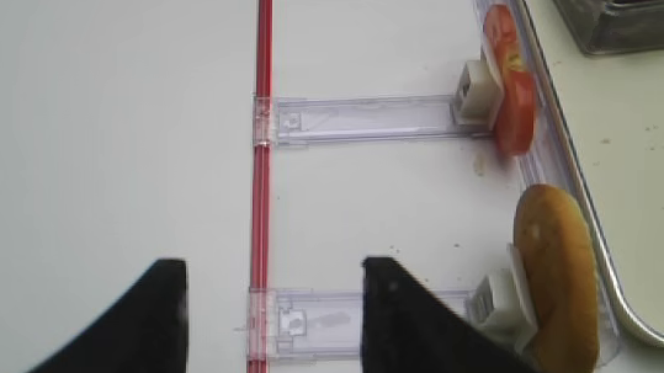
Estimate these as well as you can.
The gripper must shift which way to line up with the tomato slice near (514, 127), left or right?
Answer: Easy: right.
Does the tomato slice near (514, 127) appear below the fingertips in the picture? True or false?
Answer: False.
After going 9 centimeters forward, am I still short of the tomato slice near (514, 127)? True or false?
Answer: True.
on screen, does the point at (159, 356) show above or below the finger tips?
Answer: The point at (159, 356) appears below the finger tips in the image.
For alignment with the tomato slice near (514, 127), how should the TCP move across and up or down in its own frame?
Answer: You'd move 13.7 centimeters right and 3.6 centimeters down.
